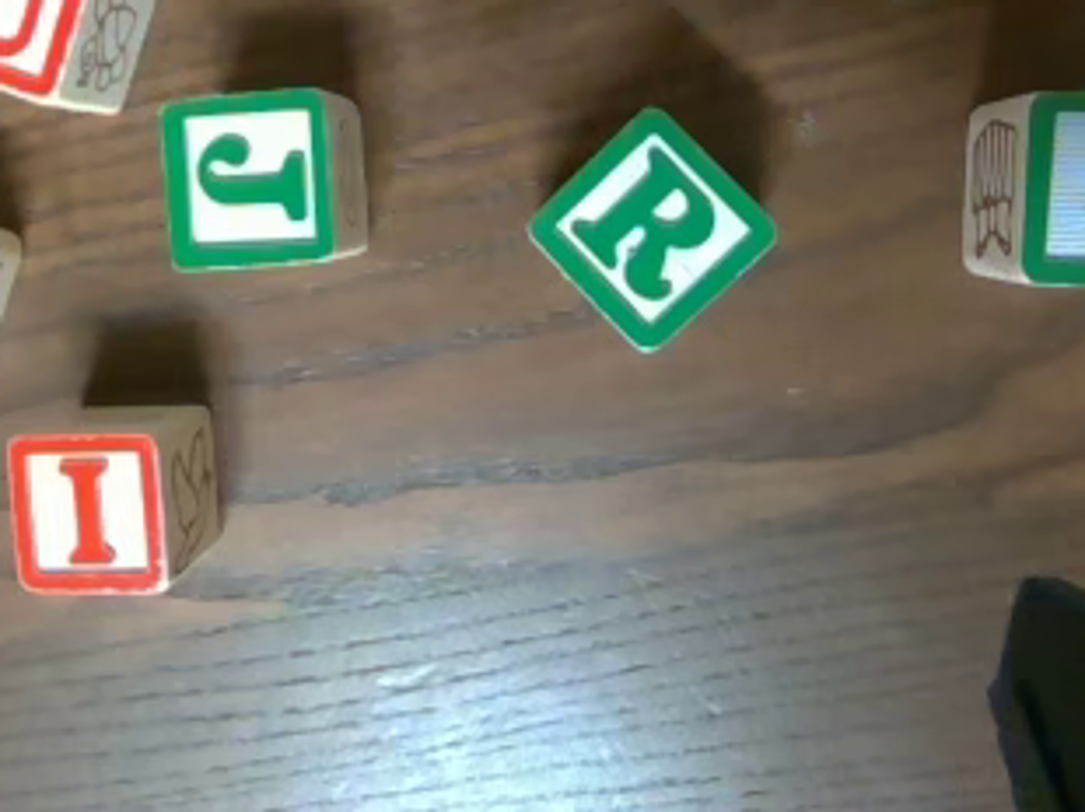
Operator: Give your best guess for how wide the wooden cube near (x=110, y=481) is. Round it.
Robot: 4 cm
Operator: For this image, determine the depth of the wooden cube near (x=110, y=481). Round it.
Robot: 21 cm
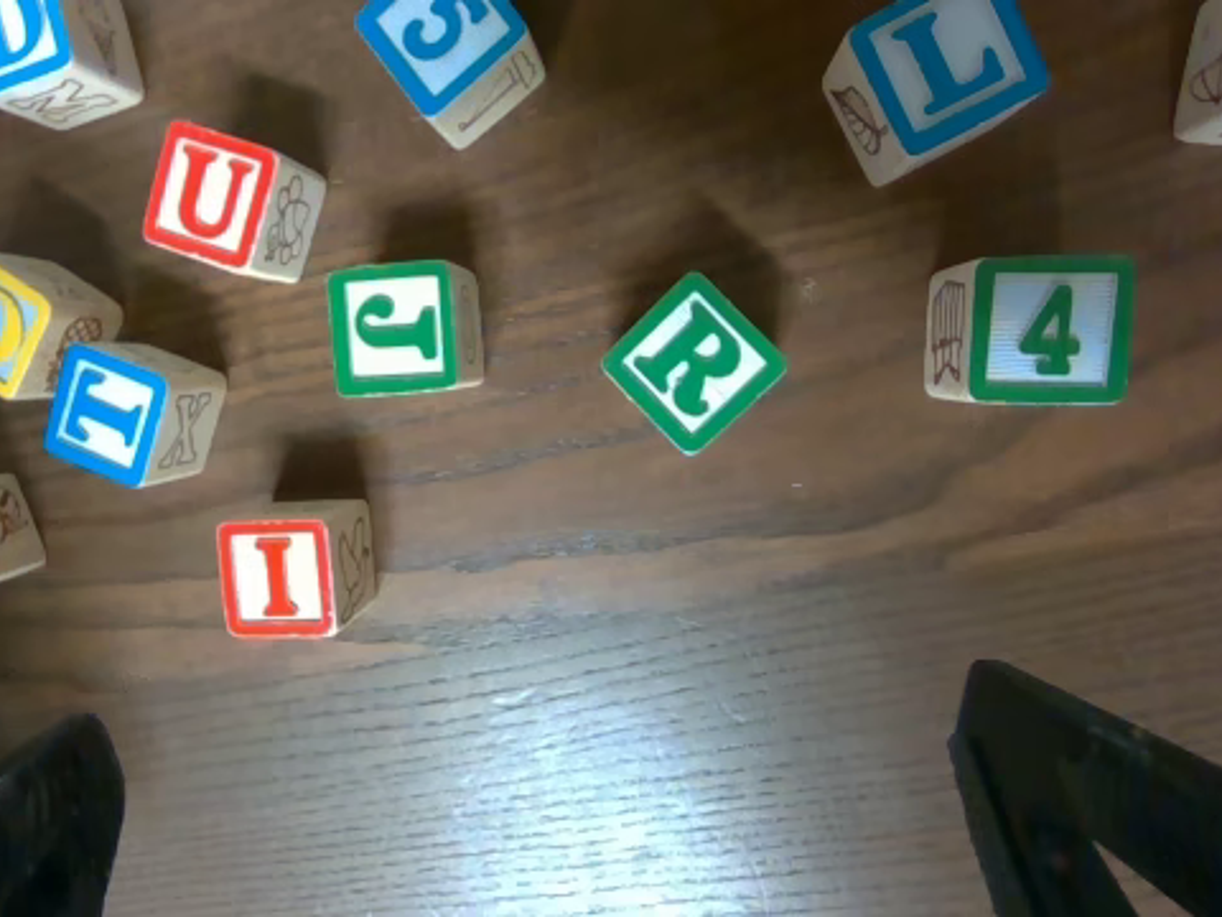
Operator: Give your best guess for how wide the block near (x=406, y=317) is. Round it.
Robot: 4 cm
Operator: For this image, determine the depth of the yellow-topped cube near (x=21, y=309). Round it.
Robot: 21 cm
